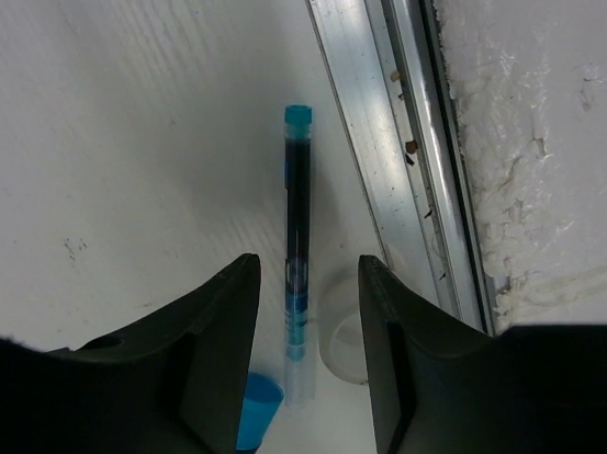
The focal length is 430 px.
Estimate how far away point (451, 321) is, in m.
0.09
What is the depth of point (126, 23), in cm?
13.6
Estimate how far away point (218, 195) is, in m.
0.16
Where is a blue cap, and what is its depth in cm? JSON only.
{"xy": [263, 395], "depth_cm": 19.7}
